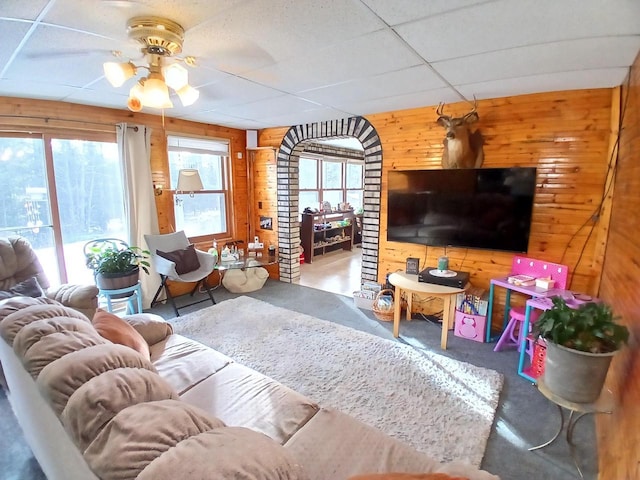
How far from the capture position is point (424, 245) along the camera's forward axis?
352 centimetres

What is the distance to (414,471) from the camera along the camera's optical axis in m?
1.16

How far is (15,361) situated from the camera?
4.17 ft

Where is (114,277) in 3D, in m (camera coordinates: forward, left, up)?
(3.06, 1.90, -0.35)

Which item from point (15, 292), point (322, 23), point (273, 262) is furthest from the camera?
point (273, 262)

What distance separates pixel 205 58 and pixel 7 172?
7.51 feet

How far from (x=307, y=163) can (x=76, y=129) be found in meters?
4.26

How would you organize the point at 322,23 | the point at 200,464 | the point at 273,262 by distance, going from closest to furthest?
the point at 200,464 → the point at 322,23 → the point at 273,262

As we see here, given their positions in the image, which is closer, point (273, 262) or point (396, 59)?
point (396, 59)

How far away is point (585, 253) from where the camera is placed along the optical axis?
277 centimetres

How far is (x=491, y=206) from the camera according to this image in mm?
2963

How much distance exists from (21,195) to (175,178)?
1.51 metres

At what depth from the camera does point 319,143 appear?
6496 millimetres

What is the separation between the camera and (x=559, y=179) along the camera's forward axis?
110 inches

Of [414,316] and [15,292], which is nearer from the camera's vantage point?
[15,292]

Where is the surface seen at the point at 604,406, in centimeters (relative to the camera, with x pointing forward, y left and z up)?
(152, -131, -76)

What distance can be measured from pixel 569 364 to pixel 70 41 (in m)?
3.03

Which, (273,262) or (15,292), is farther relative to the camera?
(273,262)

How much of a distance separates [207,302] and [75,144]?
2.17m

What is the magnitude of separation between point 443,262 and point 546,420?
4.92 feet

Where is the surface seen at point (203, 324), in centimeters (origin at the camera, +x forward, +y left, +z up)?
(332, 117, -85)

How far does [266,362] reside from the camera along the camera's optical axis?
2.63 m

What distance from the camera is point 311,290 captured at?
4.52m
